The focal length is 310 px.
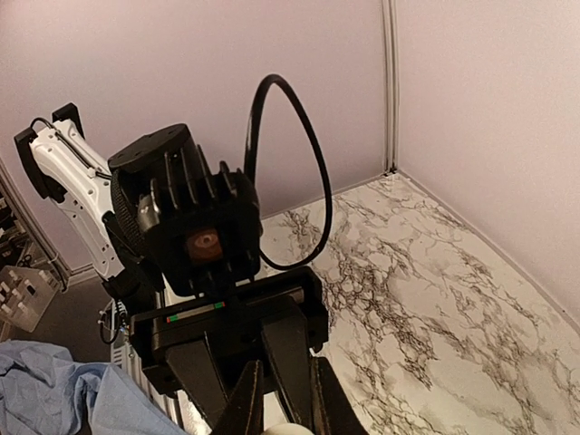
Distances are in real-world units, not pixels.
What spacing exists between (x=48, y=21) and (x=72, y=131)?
0.38 m

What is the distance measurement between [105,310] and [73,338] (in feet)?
0.35

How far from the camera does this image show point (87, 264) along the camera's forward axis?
751 millimetres

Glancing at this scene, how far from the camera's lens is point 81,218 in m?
0.41

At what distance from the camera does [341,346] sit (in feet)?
1.62

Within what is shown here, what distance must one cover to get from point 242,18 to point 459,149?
57.8 cm

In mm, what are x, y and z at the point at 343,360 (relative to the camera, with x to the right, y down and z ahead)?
(103, 240, 472)

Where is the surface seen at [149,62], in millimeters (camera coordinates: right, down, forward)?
(-279, -323, 568)

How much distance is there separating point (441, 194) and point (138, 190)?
30.70 inches

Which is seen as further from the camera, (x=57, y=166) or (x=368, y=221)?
(x=368, y=221)

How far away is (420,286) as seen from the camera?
558mm

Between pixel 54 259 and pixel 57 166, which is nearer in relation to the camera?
pixel 57 166

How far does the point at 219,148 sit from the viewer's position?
733mm

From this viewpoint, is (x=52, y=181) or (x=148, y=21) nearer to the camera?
(x=52, y=181)

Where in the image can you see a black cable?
(316, 152)

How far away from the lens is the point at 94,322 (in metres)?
0.60

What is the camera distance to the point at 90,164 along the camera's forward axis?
30.4cm

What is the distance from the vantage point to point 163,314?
5.54 inches
